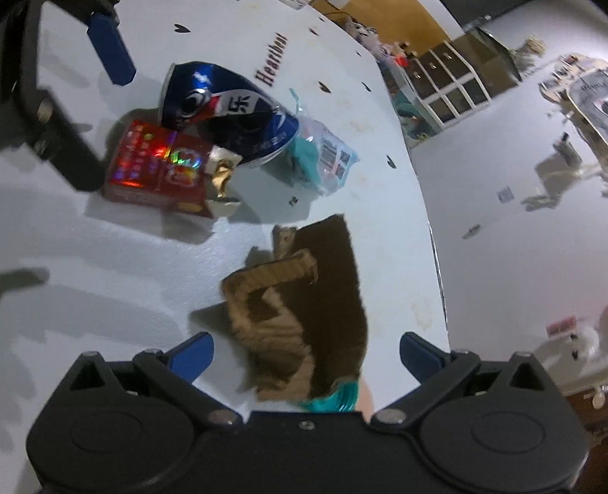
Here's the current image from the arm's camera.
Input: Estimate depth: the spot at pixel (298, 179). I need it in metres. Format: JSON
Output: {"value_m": 0.278}
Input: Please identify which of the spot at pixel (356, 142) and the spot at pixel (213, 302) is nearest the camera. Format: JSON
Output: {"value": "spot at pixel (213, 302)"}
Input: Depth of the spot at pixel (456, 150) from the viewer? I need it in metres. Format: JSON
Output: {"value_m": 1.066}
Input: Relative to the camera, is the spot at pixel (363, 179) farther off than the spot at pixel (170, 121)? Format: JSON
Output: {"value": true}
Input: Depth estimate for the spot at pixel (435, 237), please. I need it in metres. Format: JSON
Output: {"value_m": 1.027}
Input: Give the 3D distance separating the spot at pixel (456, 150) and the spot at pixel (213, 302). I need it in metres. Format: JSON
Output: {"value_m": 1.231}
